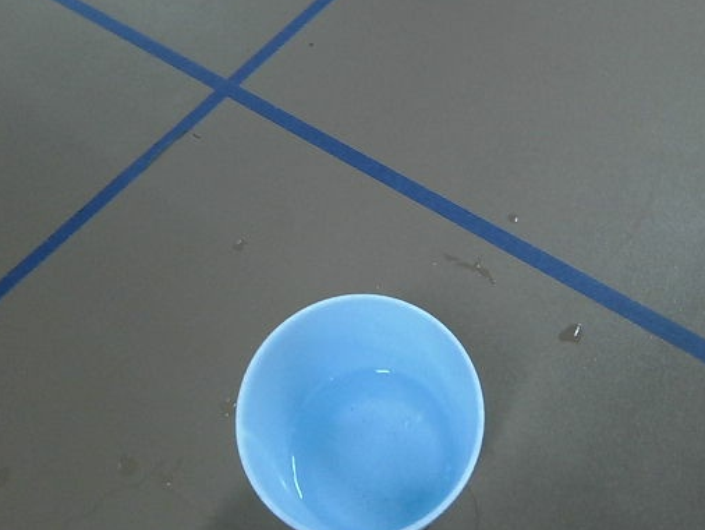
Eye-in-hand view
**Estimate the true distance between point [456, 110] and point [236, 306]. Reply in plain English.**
As the crow flies, point [456, 110] to point [236, 306] is 163 millimeters.

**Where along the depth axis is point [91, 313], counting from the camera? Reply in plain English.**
From the viewpoint of this photo, point [91, 313] is 321 millimeters away.

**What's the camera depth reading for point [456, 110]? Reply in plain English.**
From where the picture was taken, point [456, 110] is about 360 millimeters away.

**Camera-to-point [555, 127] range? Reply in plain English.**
Point [555, 127] has a depth from the camera of 346 millimeters.

